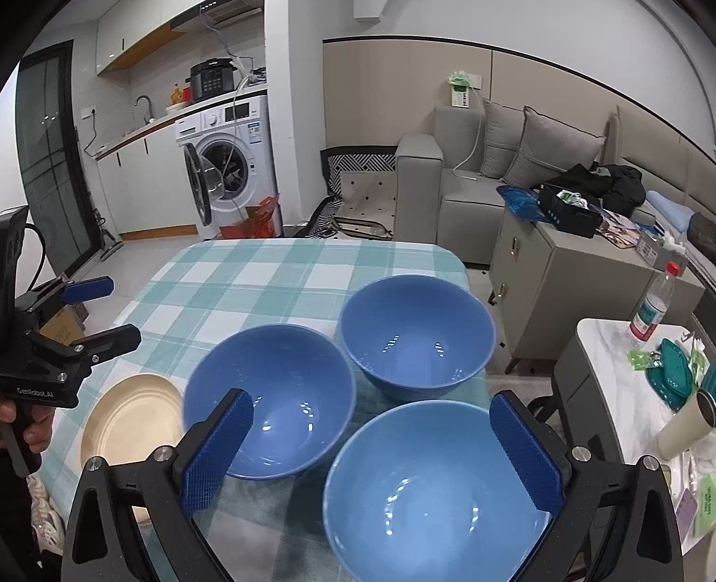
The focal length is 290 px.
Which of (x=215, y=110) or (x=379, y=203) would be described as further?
(x=379, y=203)

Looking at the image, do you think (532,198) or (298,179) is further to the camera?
(298,179)

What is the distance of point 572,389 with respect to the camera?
470 mm

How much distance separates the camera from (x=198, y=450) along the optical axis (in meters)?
0.065

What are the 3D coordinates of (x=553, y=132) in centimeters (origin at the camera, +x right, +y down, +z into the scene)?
(89.0, -76.6, 96.2)

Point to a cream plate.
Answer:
[133,420]

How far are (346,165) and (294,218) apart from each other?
0.571 metres

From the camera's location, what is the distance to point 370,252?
0.580m

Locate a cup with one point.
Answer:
(688, 420)

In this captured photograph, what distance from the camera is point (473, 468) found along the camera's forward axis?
0.675 ft

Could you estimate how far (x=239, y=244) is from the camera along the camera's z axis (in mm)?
646

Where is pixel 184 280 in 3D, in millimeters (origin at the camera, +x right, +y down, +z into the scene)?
(-377, -29, 544)

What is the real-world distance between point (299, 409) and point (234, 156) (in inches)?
58.11

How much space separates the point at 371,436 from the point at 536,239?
2.158 feet

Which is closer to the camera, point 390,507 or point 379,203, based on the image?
point 390,507

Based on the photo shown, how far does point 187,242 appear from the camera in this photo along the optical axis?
1.742 m

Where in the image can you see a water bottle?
(652, 302)

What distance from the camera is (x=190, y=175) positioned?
1369 mm

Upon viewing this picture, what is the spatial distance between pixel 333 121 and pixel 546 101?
1.404 m

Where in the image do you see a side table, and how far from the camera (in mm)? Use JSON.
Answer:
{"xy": [612, 363], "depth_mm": 406}

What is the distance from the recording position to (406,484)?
215 millimetres
